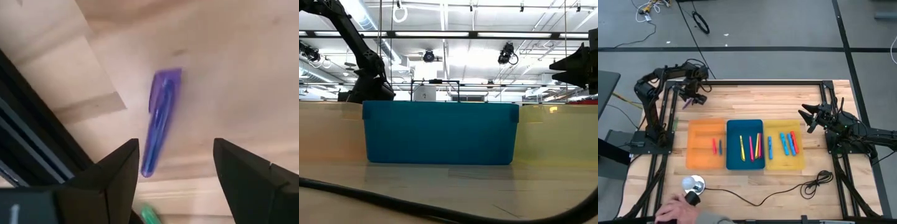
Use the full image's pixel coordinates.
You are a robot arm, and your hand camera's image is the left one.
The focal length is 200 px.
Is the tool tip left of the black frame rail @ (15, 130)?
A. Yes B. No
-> B
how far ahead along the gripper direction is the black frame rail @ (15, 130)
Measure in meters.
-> 0.018 meters
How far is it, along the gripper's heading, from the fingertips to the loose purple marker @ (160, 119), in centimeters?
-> 0.9 centimeters
